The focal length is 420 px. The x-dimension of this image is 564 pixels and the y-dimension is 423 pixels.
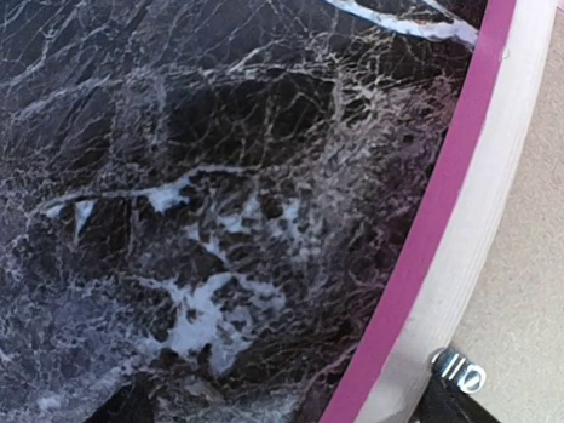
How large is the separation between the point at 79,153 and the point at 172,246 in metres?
0.035

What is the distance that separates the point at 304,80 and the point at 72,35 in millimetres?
66

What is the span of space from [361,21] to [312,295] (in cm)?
7.6

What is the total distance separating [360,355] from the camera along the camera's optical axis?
0.106m

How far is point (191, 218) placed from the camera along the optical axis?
0.104 meters

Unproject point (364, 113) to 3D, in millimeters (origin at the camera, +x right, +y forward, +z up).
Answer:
(22, 107, 26)

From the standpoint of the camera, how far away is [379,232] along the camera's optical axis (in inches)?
4.30

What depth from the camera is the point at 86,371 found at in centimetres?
10.4

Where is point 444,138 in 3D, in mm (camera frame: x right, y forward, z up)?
(46, 109, 20)

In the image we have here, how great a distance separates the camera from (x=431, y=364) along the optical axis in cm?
9.5

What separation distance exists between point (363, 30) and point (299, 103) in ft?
0.092

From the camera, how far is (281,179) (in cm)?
10.6

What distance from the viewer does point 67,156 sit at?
99 mm

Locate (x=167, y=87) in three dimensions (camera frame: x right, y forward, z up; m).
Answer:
(-0.030, 0.101, 0.032)

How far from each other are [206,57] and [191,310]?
0.217 ft

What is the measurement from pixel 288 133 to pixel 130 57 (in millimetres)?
47

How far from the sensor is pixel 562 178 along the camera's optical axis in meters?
0.107

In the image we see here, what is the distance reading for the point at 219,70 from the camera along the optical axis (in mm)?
102
